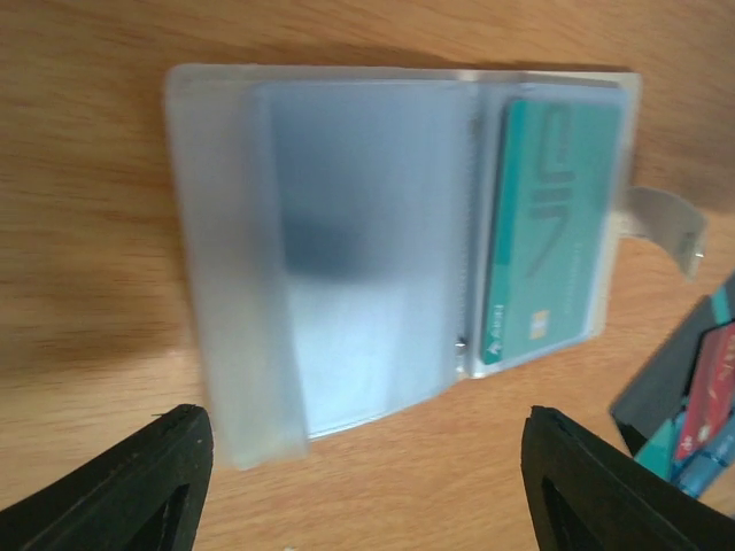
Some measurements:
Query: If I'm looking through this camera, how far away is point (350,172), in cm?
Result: Roughly 11.4cm from the viewpoint.
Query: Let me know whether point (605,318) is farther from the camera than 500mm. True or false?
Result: False
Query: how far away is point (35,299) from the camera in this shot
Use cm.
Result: The depth is 9.7cm.
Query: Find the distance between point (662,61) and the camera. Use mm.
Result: It's roughly 167mm from the lens.
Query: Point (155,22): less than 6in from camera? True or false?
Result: True
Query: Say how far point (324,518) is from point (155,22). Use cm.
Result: That's roughly 15.5cm.
